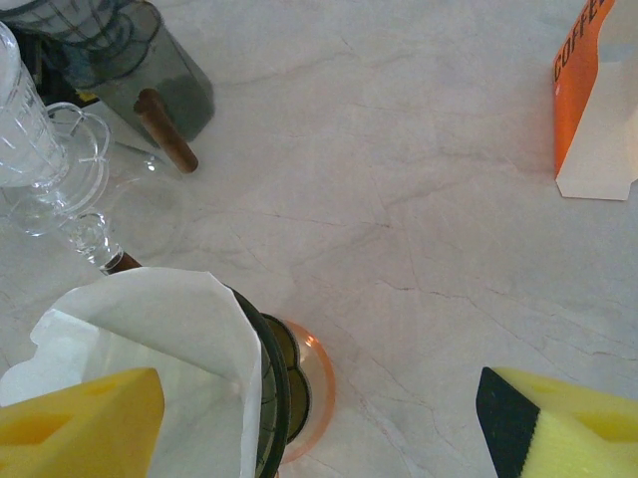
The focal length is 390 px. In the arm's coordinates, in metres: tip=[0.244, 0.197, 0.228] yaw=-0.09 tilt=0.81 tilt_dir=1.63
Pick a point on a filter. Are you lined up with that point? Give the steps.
Filter: at (150, 339)
Going straight down, the gripper lands at: (364, 382)
Offset right in the image: about -0.088 m
Offset up in the image: about 0.020 m
Image right, in the arm's axes = (cos(yaw), sin(yaw)) = (cos(-0.09), sin(-0.09)) = (0.996, -0.090)
Image up, in the arm's axes = (-sin(yaw), cos(yaw)) = (0.090, 0.996)
Move = offset right * image right + offset up * image up = -0.088 * (0.996, -0.090) + 0.020 * (0.090, 0.996) = (-0.086, 0.028) m
New position = tip + move = (0.244, 0.197) + (-0.086, 0.028) = (0.158, 0.225) m
Length of the move = sqrt((-0.086)^2 + 0.028^2) = 0.090 m
Lined up (within 0.02 m)? 0.090 >= 0.02, so no
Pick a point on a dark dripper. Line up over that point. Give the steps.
Dark dripper: at (271, 389)
Going straight down, the gripper lands at: (364, 382)
Offset right in the image: about -0.029 m
Offset up in the image: about -0.002 m
Image right, in the arm's axes = (cos(yaw), sin(yaw)) = (cos(-0.09), sin(-0.09)) = (0.996, -0.090)
Image up, in the arm's axes = (-sin(yaw), cos(yaw)) = (0.090, 0.996)
Move = offset right * image right + offset up * image up = -0.029 * (0.996, -0.090) + (-0.002) * (0.090, 0.996) = (-0.029, 0.001) m
New position = tip + move = (0.244, 0.197) + (-0.029, 0.001) = (0.215, 0.198) m
Length of the move = sqrt((-0.029)^2 + 0.001^2) = 0.029 m
Lined up already (within 0.02 m)? 0.029 >= 0.02, so no
